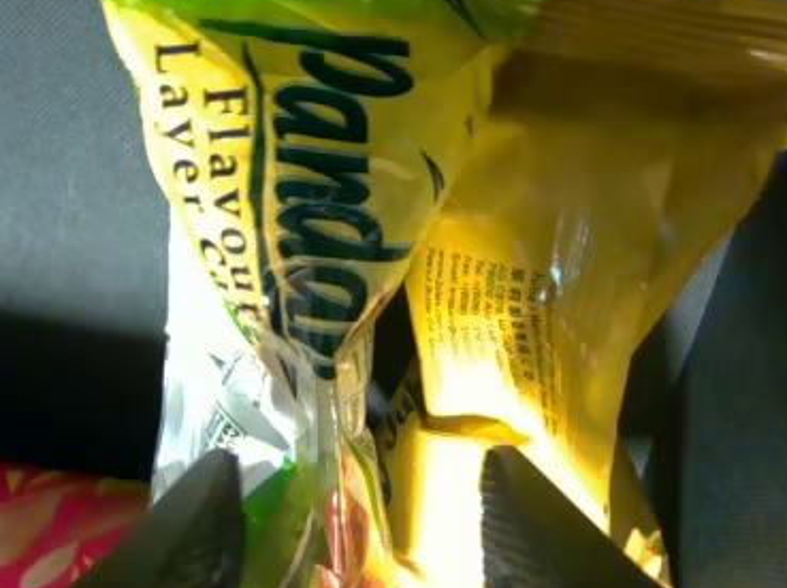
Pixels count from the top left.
Q1. If the arm on the image's left takes whichever of the two is further left, which does it take, the Apollo packet at (312, 37) or the yellow packet at (672, 77)?
A1. the Apollo packet

Q2. If a robot told to pick up whichever of the Apollo packet at (312, 37) or the yellow packet at (672, 77) is on the right grabbed the wrong one, which did it grab?
A2. the Apollo packet

